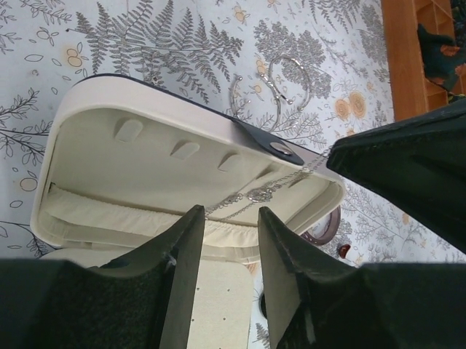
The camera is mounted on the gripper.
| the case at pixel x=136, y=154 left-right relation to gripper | left |
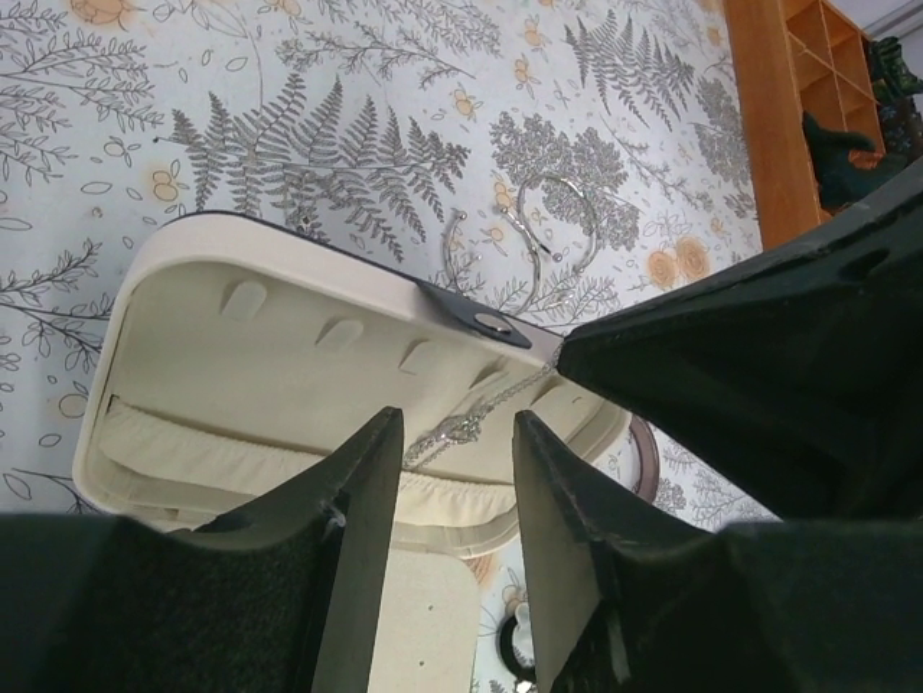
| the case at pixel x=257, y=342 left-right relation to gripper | left |
